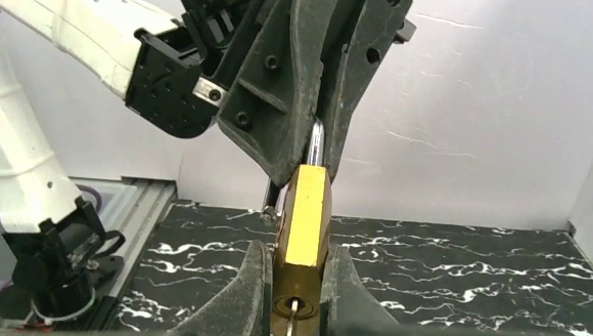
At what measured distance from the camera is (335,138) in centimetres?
17.0

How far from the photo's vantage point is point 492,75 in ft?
2.25

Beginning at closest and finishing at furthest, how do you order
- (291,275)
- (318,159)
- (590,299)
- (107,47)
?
(291,275)
(318,159)
(107,47)
(590,299)

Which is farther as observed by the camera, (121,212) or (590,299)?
(121,212)

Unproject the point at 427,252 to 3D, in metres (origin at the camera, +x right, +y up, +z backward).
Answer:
(0.210, -0.135, -0.688)

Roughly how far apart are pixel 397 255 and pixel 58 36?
20.75 inches

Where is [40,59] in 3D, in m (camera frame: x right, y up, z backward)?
(-0.394, 0.165, -0.723)

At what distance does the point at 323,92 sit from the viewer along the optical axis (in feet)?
0.60

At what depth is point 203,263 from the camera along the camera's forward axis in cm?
63.9

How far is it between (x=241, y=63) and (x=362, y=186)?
0.59 m

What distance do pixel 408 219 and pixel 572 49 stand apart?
0.38 m

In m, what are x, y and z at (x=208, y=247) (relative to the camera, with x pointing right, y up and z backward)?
(-0.132, -0.120, -0.673)

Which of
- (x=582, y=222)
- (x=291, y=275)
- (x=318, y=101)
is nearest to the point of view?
(x=291, y=275)

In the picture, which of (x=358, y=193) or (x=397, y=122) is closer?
(x=397, y=122)

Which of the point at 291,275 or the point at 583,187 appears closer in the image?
the point at 291,275

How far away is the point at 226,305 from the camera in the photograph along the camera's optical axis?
9.0 centimetres

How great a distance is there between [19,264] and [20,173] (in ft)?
0.35

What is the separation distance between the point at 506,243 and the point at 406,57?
1.156 feet

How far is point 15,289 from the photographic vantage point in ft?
1.88

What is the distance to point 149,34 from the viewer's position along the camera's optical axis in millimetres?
323

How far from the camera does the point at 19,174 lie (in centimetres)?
44.0

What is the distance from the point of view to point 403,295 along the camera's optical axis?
602 millimetres

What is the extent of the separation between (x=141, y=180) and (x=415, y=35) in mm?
532
